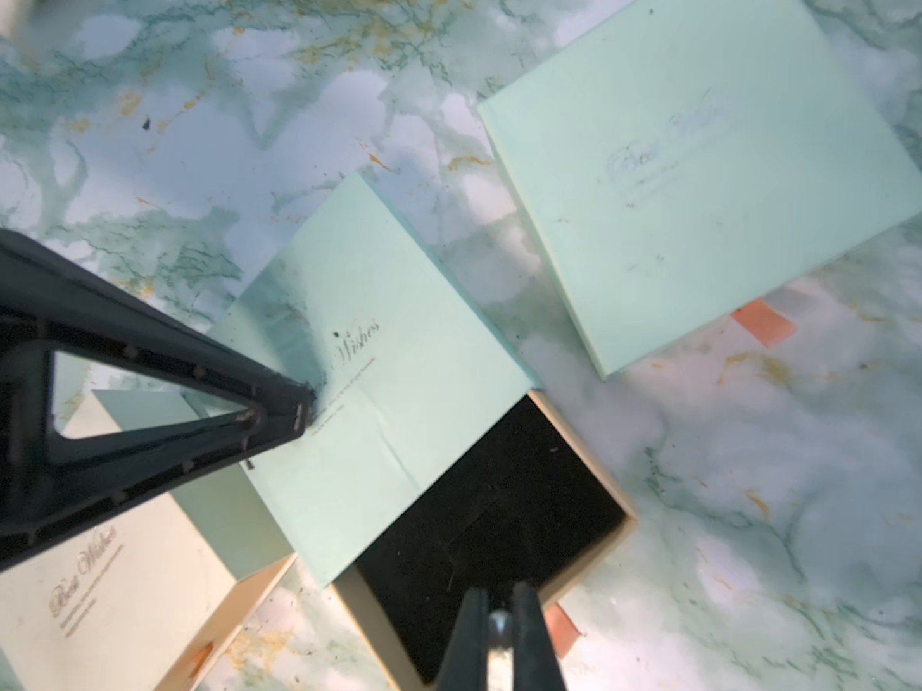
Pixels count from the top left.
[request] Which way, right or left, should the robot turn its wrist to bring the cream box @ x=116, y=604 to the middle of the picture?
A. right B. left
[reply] B
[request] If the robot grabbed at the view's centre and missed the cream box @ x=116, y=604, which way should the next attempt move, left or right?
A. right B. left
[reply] B
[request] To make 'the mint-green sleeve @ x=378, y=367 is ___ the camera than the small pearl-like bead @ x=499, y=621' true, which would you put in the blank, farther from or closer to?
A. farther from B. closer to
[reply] A
